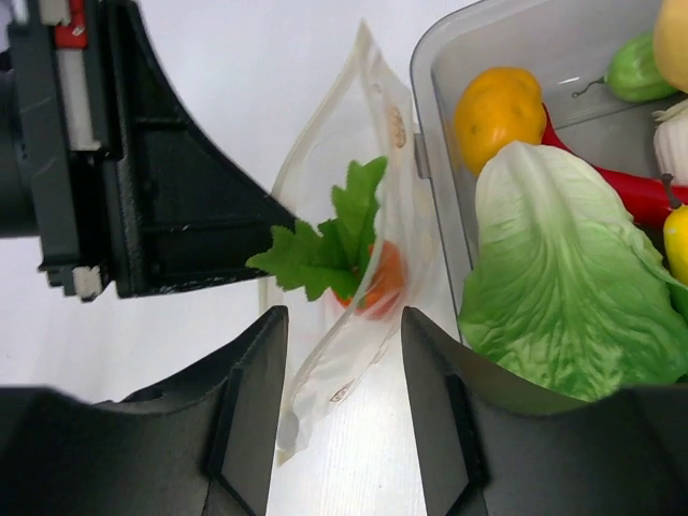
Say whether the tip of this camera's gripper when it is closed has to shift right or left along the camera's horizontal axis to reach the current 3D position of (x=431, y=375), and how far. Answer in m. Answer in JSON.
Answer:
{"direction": "right", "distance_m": 0.021}

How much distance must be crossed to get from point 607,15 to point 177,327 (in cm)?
46.2

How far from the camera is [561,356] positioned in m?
0.213

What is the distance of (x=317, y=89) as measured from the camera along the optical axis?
1.447 feet

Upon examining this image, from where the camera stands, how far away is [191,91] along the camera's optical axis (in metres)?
0.510

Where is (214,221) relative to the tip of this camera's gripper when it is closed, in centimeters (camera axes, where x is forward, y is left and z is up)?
(1.5, 5.0, 3.5)

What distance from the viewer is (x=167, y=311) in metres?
0.451

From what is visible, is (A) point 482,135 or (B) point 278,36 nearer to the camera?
(A) point 482,135

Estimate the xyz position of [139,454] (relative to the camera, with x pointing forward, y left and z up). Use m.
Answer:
(0.050, 0.025, -0.023)

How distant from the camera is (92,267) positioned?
0.132m

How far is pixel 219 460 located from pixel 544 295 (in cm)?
19.9

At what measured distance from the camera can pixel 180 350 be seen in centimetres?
43.4

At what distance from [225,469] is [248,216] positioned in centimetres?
11.3

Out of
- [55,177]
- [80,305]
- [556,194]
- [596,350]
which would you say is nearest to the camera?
[55,177]

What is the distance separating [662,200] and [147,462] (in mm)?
310

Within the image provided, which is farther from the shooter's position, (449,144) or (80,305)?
(80,305)

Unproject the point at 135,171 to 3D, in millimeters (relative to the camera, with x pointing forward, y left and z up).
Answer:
(141, 71, 31)

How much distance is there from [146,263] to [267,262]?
1.71 inches

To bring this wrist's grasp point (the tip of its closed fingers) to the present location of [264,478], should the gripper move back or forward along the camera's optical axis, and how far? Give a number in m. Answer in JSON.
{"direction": "back", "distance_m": 0.039}

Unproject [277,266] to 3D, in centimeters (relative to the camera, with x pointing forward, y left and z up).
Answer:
(17.0, 2.8, -0.1)

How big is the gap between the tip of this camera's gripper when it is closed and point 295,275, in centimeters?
3.4

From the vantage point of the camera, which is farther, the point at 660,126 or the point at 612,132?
the point at 612,132

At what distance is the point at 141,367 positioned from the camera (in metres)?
0.448

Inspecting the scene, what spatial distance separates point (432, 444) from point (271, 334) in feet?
0.166

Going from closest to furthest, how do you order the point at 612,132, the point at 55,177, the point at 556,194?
the point at 55,177 → the point at 556,194 → the point at 612,132

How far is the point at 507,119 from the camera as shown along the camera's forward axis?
0.962 ft

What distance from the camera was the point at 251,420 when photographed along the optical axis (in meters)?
0.094
